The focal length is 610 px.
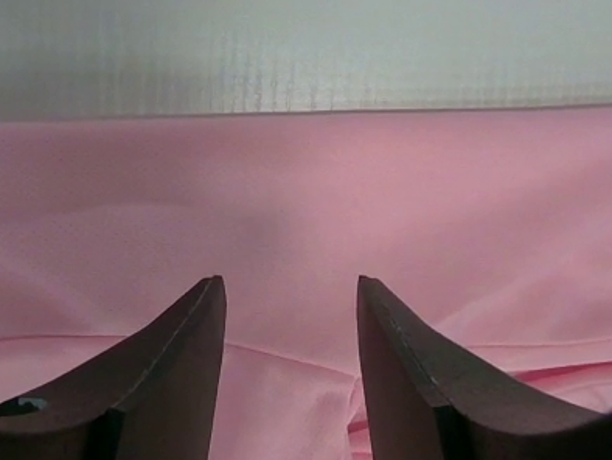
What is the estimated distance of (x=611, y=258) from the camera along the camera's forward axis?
22.4 centimetres

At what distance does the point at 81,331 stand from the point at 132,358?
93 millimetres

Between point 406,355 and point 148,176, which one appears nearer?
point 406,355

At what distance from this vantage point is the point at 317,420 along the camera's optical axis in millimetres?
201

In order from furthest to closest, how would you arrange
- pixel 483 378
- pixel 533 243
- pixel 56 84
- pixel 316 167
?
1. pixel 533 243
2. pixel 316 167
3. pixel 56 84
4. pixel 483 378

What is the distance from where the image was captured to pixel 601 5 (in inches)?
7.88

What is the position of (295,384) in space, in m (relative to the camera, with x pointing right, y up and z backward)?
(-0.003, -0.050, -0.197)

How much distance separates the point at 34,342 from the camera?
0.173m

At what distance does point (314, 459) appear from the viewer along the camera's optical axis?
203mm

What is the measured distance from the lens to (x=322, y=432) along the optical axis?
0.202 metres

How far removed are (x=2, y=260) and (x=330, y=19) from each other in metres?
0.114

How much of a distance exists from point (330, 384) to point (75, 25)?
0.132 meters

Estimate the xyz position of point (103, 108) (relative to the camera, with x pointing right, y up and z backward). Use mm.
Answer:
(-55, 33, -164)

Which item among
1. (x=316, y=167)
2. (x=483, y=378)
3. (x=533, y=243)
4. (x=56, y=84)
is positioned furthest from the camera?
(x=533, y=243)

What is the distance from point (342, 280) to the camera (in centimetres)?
19.5

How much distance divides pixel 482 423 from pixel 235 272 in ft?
0.423

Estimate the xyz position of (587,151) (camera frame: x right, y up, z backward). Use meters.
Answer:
(0.097, 0.027, -0.210)

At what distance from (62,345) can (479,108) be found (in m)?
0.148

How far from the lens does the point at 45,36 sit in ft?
0.511

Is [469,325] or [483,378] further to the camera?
[469,325]

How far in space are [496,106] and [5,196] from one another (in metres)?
0.151

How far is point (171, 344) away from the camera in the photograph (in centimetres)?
9.8

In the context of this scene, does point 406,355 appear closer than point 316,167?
Yes
